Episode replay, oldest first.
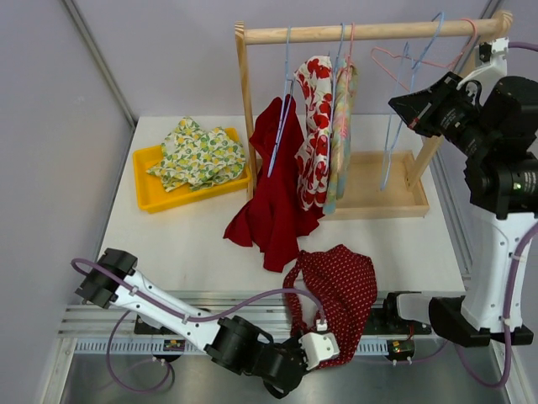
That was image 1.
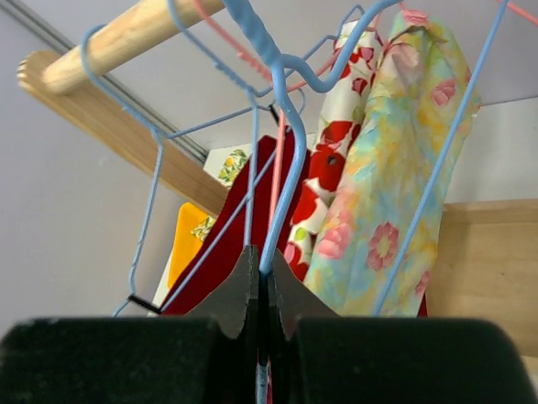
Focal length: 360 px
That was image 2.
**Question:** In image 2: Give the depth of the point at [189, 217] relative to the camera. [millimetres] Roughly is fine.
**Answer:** roughly 996 mm

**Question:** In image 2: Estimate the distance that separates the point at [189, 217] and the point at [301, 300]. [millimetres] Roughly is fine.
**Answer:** roughly 936 mm

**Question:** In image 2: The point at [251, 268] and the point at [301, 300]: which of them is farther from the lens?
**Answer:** the point at [251, 268]

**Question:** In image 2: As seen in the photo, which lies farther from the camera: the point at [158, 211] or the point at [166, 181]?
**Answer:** the point at [158, 211]

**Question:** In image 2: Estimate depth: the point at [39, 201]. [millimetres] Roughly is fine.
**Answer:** roughly 802 mm

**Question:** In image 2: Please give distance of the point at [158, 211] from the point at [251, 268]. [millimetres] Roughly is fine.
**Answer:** roughly 994 mm

